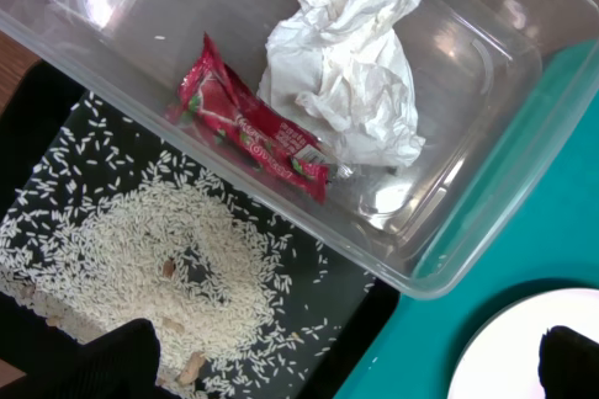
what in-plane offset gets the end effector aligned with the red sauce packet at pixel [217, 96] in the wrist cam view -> 84 mm left, 20 mm up
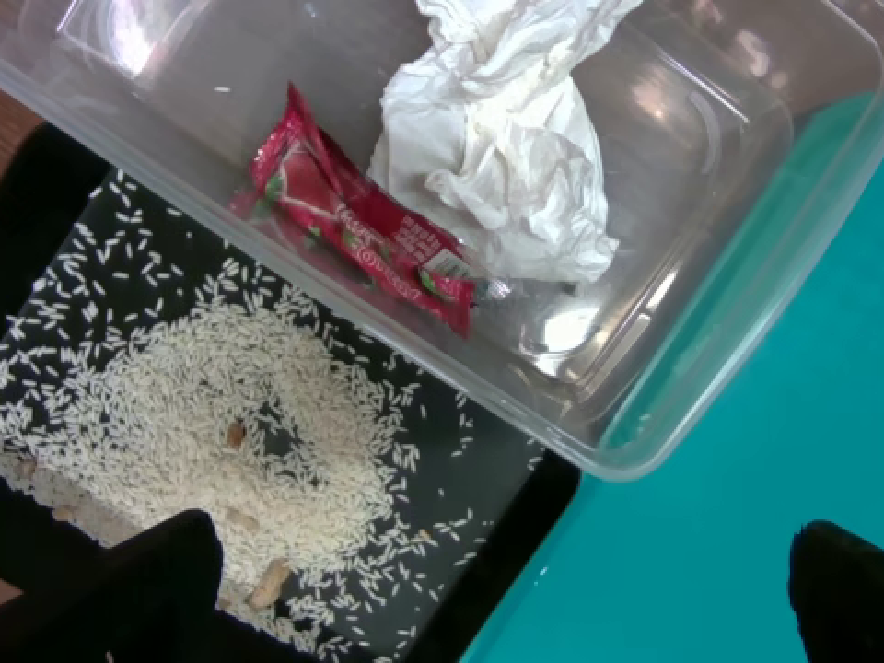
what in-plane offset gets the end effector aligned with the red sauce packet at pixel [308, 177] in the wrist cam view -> 84 mm left, 20 mm up
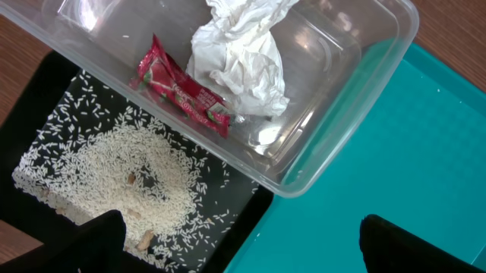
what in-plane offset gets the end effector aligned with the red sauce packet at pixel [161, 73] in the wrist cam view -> 84 mm left, 20 mm up
